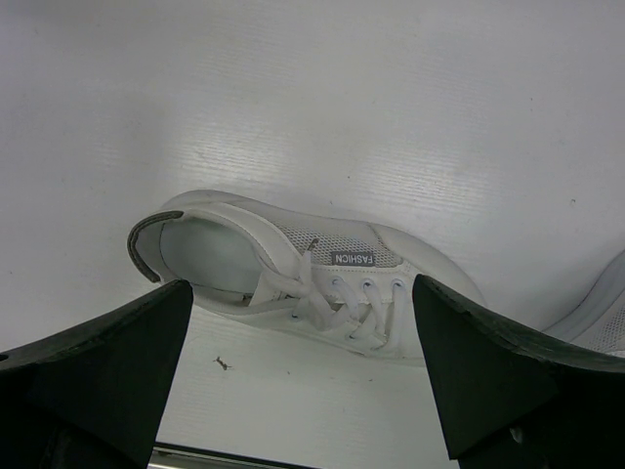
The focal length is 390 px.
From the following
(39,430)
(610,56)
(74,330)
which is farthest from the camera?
(610,56)

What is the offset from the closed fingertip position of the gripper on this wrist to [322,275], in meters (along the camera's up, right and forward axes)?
(-0.002, 0.010, 0.072)

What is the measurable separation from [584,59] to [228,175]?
27.4 cm

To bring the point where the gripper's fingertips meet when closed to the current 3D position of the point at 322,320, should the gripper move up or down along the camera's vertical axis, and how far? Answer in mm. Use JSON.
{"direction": "down", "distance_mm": 27}

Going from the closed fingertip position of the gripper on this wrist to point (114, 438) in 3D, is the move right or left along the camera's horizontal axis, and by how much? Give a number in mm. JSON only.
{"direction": "left", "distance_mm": 43}

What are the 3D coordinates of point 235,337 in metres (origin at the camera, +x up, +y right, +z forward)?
(-0.076, -0.060, 0.294)

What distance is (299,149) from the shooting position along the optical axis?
28.4 cm

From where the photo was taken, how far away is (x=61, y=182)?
28.6 cm

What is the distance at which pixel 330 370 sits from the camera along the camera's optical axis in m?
0.29

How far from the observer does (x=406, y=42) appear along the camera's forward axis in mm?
278

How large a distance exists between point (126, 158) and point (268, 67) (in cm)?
12.4

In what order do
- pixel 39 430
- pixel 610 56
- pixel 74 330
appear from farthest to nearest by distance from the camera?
pixel 610 56 > pixel 74 330 > pixel 39 430

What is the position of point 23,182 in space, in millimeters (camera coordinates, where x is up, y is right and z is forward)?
(41, -218, 287)

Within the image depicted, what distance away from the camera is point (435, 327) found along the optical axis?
0.12 m

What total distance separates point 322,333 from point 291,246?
0.05 metres

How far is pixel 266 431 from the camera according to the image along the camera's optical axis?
11.77 inches

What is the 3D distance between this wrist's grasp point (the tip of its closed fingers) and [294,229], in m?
0.09

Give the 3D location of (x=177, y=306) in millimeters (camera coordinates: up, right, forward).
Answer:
(-24, -47, 133)

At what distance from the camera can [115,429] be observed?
0.303ft

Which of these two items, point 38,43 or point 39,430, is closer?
point 39,430

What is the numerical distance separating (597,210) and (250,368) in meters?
0.29

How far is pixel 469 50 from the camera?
0.28m

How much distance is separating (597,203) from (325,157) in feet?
0.67

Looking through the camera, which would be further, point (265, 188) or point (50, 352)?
point (265, 188)

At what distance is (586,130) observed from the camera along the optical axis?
0.922ft

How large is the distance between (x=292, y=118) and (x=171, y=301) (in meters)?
0.19

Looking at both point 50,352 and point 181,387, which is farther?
point 181,387
